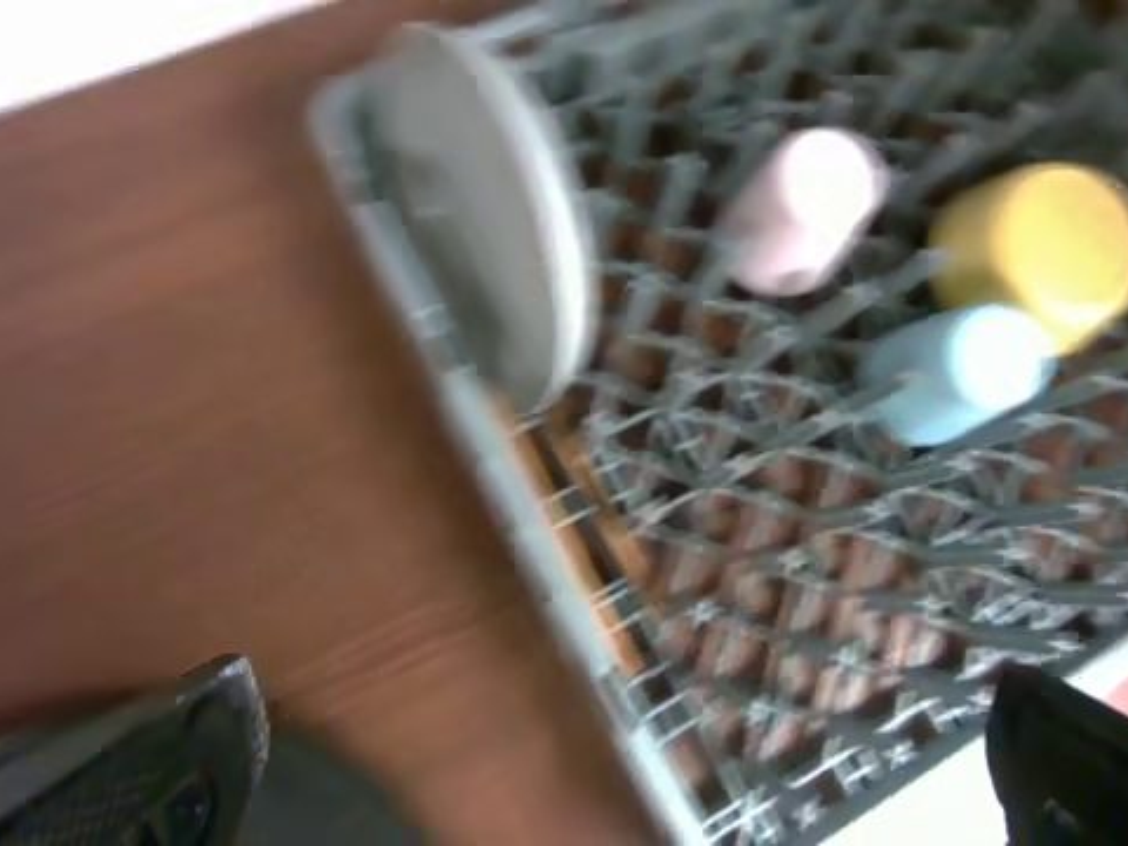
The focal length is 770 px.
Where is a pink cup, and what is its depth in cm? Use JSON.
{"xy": [802, 200], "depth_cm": 39.9}
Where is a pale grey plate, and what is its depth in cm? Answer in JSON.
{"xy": [464, 224], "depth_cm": 39.5}
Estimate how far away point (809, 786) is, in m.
0.438
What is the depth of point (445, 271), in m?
0.400
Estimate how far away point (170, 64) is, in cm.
48.6
